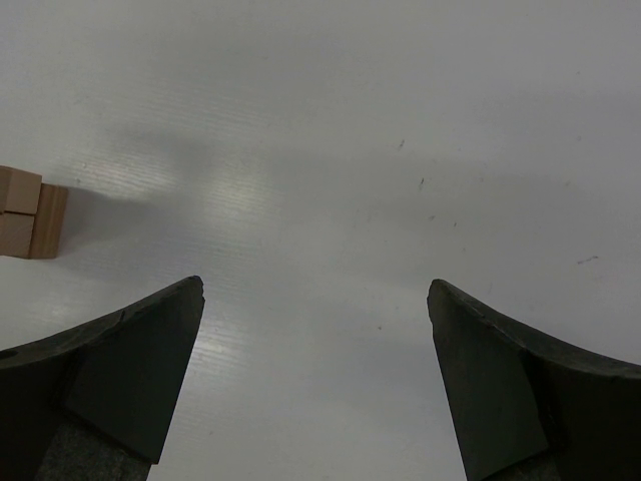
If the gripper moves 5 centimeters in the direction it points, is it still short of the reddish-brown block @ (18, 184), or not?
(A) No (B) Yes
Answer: (B)
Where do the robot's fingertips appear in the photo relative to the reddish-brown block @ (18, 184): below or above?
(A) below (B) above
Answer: (A)
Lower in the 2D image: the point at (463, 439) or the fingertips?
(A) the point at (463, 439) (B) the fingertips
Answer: (A)
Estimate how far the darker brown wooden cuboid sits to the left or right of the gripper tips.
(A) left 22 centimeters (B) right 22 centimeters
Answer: (A)
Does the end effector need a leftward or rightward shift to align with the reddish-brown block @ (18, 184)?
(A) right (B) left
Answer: (B)
